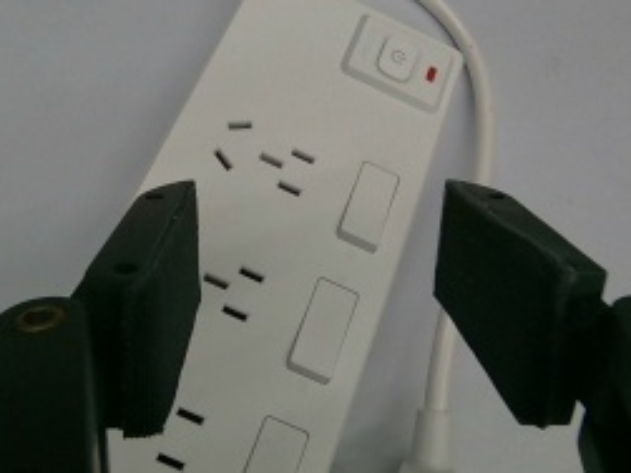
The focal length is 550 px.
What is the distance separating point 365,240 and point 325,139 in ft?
0.12

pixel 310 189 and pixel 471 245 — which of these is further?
pixel 310 189

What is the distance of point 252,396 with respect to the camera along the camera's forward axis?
6.17 inches

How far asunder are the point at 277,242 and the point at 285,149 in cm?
3.2

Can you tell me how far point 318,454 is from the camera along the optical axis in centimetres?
15.7

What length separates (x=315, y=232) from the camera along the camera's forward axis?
175 mm

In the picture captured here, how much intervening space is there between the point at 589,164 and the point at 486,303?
0.17 meters

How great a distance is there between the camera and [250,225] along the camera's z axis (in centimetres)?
17.0

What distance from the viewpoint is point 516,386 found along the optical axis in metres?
0.09

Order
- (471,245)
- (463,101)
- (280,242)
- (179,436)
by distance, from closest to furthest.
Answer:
(471,245), (179,436), (280,242), (463,101)

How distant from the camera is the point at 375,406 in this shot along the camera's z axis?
7.43 inches

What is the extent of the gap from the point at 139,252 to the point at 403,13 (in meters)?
0.19

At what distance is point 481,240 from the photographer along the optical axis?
0.317 feet

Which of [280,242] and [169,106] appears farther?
[169,106]

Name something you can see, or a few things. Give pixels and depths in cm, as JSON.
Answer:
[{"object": "plug", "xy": [411, 471], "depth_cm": 15.9}, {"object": "red light", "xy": [431, 74], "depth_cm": 20.0}]

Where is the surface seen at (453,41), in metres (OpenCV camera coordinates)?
(0.060, -0.085, 0.237)

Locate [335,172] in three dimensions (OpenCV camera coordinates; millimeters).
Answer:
(6, -22, 182)

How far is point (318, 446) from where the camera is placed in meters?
0.16
